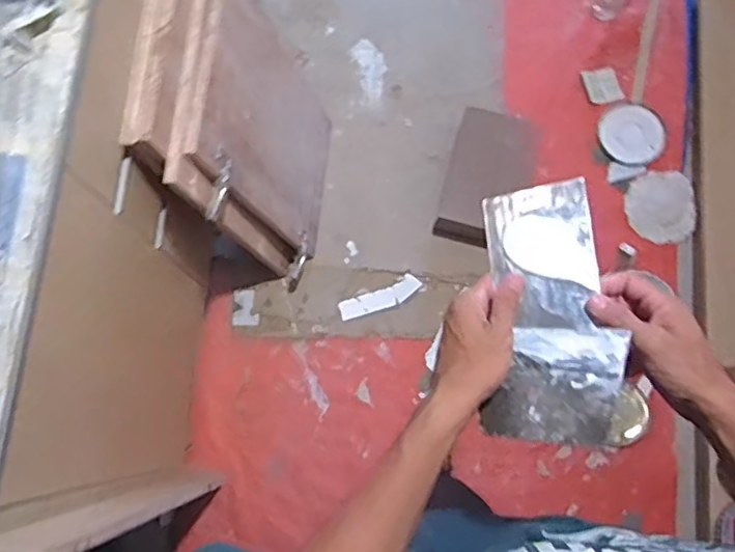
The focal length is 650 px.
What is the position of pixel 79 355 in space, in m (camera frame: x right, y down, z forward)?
(-0.443, 0.122, 0.997)

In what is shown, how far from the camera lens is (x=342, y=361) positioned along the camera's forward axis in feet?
4.984

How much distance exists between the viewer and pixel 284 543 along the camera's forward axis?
4.630ft

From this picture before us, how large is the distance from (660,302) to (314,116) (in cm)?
110.5

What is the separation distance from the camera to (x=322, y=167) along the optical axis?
1.610 meters

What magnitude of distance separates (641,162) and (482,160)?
41.2cm

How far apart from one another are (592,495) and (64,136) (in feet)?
4.240

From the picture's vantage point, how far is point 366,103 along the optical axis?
64.79 inches

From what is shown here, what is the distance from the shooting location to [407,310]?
1.542 metres

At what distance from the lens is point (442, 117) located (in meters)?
1.657

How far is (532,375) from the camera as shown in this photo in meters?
0.545

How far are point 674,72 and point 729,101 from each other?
0.157m

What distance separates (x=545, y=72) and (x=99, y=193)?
124.2cm

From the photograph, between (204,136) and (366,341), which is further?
(366,341)

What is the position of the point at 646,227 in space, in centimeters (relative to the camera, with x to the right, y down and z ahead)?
(70.1, -12.1, 162.8)

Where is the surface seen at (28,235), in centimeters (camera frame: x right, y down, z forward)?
(-35.9, -4.3, 68.7)

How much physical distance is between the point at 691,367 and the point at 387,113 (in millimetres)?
1241

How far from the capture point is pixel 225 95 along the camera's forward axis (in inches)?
42.33

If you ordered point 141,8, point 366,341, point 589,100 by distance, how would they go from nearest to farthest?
point 141,8, point 366,341, point 589,100

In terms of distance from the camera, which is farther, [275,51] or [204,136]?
[275,51]

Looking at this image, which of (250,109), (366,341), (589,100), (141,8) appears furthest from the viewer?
(589,100)

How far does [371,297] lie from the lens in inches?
60.82

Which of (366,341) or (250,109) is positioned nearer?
(250,109)
